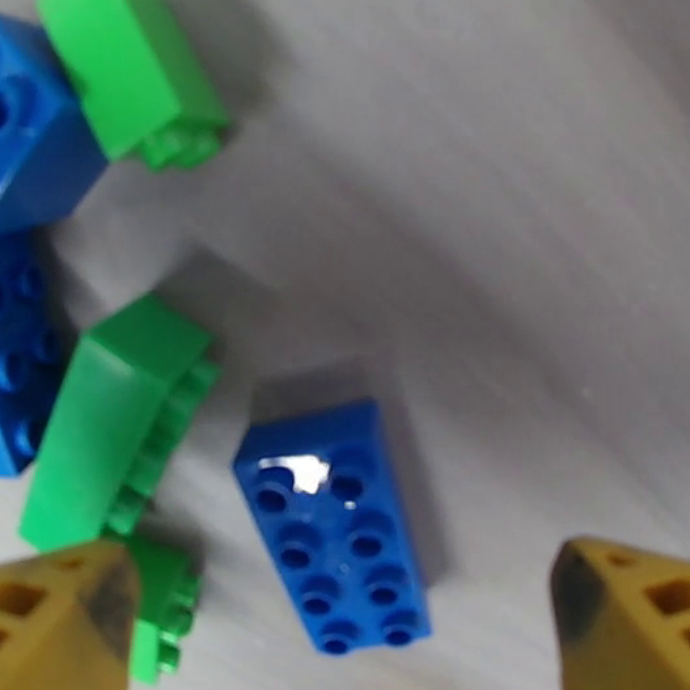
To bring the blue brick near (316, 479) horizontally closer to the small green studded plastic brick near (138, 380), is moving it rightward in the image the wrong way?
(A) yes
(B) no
A

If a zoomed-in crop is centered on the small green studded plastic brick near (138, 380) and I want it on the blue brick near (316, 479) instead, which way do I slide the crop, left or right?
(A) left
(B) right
B

